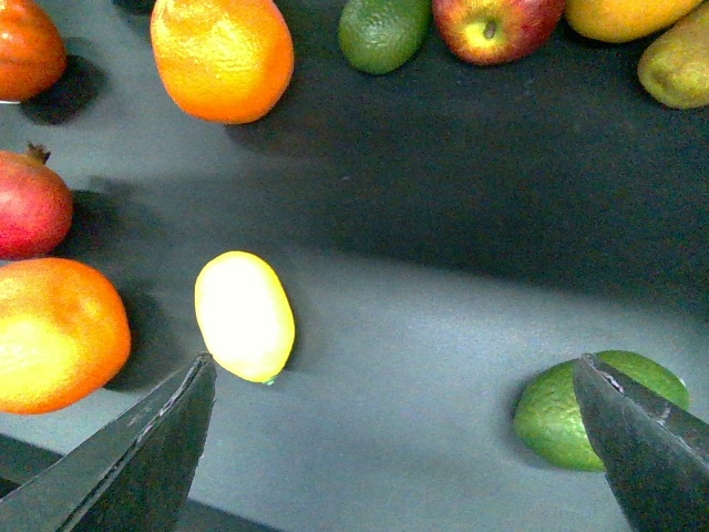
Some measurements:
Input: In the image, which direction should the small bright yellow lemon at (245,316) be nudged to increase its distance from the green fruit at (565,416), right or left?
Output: left
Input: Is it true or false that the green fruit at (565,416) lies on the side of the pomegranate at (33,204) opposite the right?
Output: false
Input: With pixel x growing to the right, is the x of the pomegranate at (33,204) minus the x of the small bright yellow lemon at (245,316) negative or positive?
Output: negative
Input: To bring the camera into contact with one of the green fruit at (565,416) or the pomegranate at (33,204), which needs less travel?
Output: the green fruit
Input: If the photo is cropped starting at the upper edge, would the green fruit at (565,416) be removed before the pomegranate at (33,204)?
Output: no
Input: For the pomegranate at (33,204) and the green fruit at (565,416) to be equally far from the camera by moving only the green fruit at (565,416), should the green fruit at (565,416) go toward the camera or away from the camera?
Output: away from the camera
